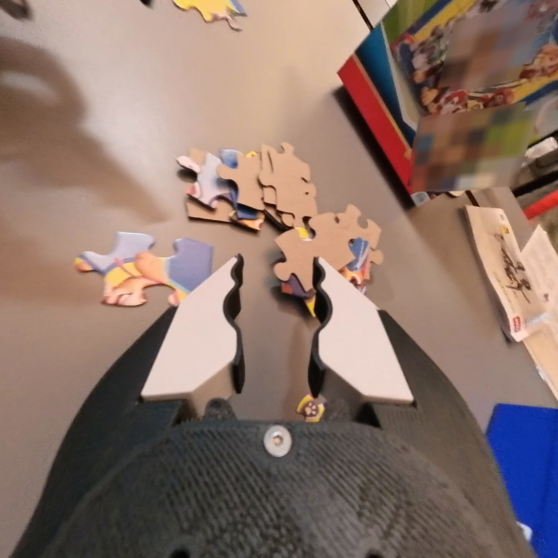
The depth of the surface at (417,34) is 220 millimeters.
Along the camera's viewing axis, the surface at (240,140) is 201 millimeters out.
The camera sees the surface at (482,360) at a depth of 277 millimeters.
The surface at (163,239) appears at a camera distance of 154 millimeters.
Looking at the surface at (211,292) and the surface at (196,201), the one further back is the surface at (196,201).
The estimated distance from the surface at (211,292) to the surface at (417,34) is 309 millimeters.
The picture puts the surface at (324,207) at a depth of 226 millimeters.
